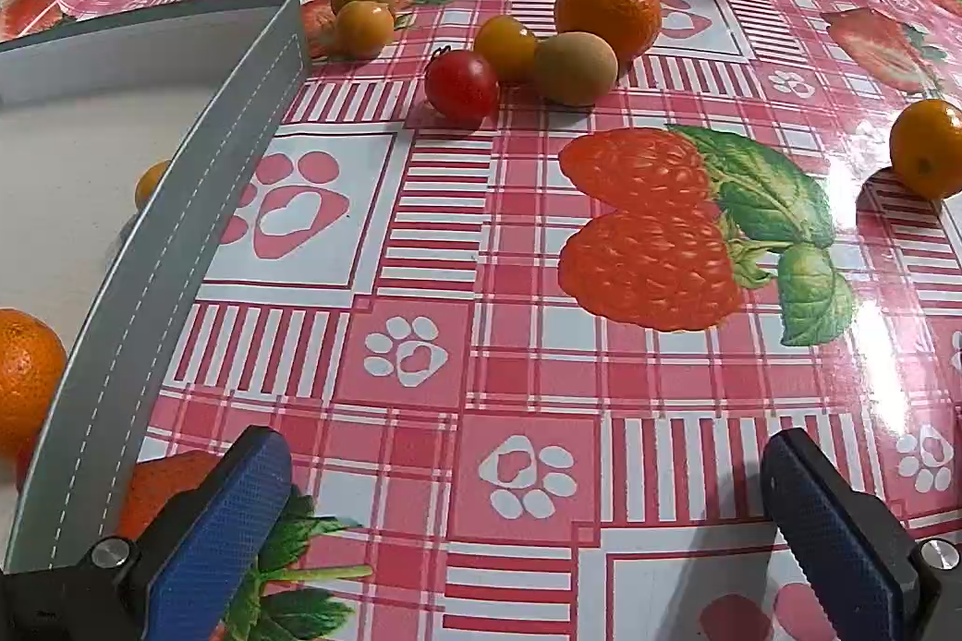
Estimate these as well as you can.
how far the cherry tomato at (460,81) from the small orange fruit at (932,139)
Approx. 6.1 in.
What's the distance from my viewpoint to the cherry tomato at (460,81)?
Approx. 6.7 in.
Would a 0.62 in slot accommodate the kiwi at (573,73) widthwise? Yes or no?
No.
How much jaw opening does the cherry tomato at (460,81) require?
Approx. 0.9 in.
